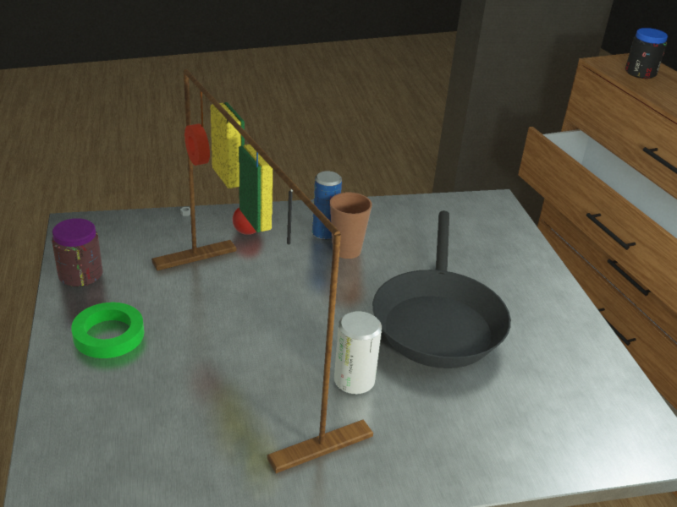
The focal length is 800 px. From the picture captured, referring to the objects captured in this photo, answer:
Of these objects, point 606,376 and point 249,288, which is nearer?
point 606,376

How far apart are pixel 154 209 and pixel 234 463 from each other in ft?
2.290

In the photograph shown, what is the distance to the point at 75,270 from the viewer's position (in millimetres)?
1410

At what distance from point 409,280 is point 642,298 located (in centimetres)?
91.2

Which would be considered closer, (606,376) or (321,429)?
(321,429)

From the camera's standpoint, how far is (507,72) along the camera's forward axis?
261.7 centimetres

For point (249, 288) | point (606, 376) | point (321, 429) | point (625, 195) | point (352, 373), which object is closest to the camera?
point (321, 429)

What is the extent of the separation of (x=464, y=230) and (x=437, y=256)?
7.63 inches

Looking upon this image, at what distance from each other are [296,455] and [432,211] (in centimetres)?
75.1

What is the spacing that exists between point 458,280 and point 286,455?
50.4 cm

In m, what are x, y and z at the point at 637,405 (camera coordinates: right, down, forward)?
(0.482, 0.245, 1.283)

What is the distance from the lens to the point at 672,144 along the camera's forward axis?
74.62 inches

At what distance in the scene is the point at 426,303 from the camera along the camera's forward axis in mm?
1456

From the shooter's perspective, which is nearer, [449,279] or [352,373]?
[352,373]

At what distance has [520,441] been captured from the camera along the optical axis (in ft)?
3.946

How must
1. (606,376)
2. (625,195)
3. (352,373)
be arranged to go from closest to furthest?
(352,373) < (606,376) < (625,195)

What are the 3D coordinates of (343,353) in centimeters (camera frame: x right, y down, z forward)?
(0.7, 15.4, 122.0)

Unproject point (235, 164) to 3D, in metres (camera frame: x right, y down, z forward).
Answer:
(-0.160, -0.139, 1.240)

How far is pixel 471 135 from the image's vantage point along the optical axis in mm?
2732

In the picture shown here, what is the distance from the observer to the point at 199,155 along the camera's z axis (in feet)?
4.254

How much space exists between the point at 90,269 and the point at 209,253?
0.225 meters

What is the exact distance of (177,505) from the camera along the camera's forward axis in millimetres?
1070

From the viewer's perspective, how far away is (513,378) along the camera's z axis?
51.79 inches
